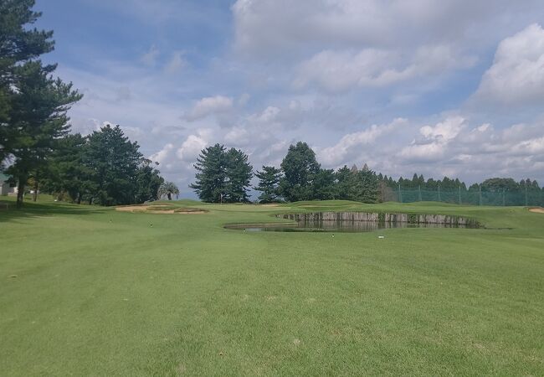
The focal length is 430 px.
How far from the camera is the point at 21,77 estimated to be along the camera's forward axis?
26562mm

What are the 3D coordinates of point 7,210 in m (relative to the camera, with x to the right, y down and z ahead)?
(-16.11, 1.35, 26.11)

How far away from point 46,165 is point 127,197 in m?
38.4

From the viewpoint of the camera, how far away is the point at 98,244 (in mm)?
13453

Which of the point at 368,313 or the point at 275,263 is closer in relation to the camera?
the point at 368,313

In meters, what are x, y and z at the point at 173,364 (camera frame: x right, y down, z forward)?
(-1.13, 2.01, 4.91)

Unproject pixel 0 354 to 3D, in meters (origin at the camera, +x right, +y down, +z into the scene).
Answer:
(-3.25, 1.99, 5.14)

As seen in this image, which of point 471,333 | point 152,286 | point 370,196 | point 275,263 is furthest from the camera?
point 370,196

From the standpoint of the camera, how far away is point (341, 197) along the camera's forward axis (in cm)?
7450

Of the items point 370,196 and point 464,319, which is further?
point 370,196

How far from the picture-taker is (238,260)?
10961mm

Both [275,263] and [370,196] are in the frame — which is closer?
[275,263]

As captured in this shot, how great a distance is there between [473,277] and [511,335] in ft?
12.7

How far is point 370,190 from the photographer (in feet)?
247

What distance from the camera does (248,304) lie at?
697 centimetres

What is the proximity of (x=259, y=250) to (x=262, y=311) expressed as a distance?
650cm

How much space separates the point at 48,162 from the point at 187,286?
2682cm

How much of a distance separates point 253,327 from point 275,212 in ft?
115

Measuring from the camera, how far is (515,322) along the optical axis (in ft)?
20.5

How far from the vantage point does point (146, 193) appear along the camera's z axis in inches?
3059

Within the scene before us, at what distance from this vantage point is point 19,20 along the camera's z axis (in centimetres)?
2639

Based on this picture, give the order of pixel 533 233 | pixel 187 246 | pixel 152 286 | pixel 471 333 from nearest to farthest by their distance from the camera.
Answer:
pixel 471 333 → pixel 152 286 → pixel 187 246 → pixel 533 233

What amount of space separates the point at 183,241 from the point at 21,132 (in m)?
16.6
